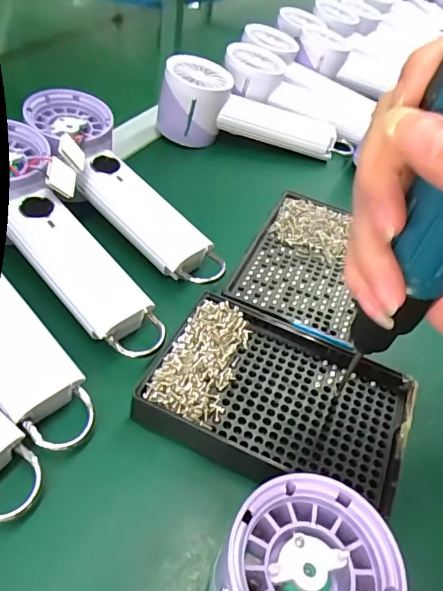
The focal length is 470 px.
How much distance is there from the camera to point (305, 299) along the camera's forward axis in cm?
31.7

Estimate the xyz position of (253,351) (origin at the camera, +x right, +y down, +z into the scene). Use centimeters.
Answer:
(1.9, 3.3, 28.0)

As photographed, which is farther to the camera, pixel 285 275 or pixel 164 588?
pixel 285 275

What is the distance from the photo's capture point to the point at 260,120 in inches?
17.50

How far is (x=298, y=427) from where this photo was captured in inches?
9.83

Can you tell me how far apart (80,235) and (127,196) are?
0.165 feet

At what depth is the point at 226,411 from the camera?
0.250m

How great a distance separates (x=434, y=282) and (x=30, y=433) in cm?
19.3

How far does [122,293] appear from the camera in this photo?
0.939ft

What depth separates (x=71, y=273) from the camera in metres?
0.287

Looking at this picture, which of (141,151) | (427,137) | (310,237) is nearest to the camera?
(427,137)

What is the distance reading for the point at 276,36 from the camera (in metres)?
0.521

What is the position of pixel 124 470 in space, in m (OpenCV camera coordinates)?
(-0.048, 0.086, 0.235)

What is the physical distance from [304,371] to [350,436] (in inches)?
1.74

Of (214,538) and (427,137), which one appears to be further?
(214,538)

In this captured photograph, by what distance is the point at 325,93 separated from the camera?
0.501 metres

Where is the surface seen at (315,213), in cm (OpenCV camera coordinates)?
(7.3, -6.4, 36.8)

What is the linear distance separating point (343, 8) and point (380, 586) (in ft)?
2.151

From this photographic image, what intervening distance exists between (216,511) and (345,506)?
0.070m

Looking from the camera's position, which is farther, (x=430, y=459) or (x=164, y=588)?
(x=430, y=459)

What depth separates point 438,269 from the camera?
17.9 cm

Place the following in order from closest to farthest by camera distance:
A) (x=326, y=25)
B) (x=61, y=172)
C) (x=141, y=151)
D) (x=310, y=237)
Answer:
(x=61, y=172), (x=310, y=237), (x=141, y=151), (x=326, y=25)

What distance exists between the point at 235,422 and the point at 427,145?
0.162 metres
